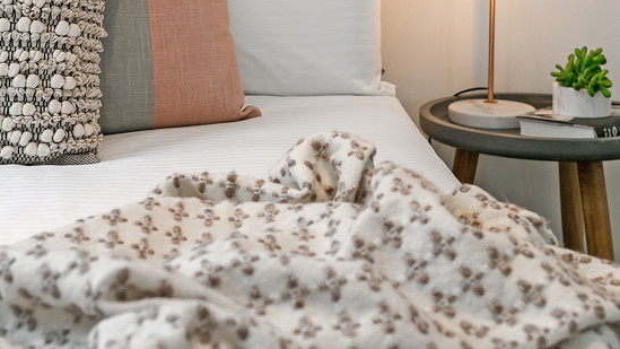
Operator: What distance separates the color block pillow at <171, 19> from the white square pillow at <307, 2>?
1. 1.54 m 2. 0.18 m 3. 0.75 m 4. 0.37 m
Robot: 4
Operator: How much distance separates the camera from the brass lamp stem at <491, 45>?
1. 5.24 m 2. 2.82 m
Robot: 2
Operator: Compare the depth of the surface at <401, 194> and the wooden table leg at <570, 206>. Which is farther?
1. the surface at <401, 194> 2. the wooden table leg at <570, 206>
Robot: 2
